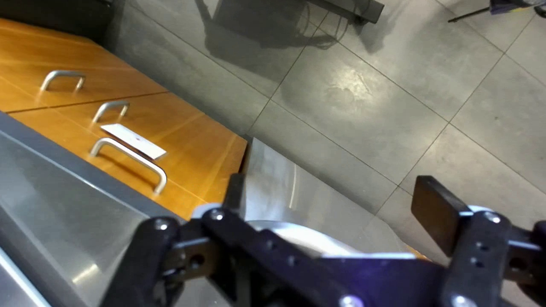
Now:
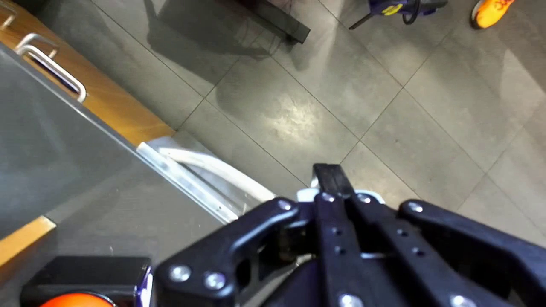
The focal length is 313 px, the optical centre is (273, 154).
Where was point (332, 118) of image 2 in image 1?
[414, 102]
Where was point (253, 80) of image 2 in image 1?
[320, 72]
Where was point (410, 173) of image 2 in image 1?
[514, 154]
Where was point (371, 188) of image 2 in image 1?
[466, 175]
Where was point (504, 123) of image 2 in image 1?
out of view
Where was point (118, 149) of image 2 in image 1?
hidden
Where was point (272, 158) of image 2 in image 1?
[348, 154]
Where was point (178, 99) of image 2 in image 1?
[244, 104]
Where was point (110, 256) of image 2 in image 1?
out of view
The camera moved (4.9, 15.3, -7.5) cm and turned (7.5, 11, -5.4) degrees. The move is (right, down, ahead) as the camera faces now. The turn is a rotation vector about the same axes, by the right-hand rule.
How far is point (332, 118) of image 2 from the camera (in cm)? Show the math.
Same point in image 1: (414, 102)
Lens distortion: small
Without the rotation = (414, 102) rotated by (-7.5, -11, 5.4) degrees = (348, 155)
Parallax in y = 155 − 118 = 37 px
Pixels from centre = 155 − 154 = 1 px
Depth = (focal length × move down − pixels from centre × move ahead) ÷ parallax = (313 × 15.3 − 1 × (-7.5)) ÷ 37 = (4788.9 − (-7.5)) ÷ 37 = 4796.4 ÷ 37 = 129.6 cm
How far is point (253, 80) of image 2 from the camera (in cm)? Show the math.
Same point in image 1: (320, 72)
Lens distortion: small
Without the rotation = (320, 72) rotated by (-7.5, -11, 5.4) degrees = (264, 117)
Parallax in y = 117 − 80 = 37 px
Pixels from centre = 117 − 154 = -37 px
Depth = (focal length × move down − pixels from centre × move ahead) ÷ parallax = (313 × 15.3 − (-37) × (-7.5)) ÷ 37 = (4788.9 − 277.5) ÷ 37 = 4511.4 ÷ 37 = 121.9 cm
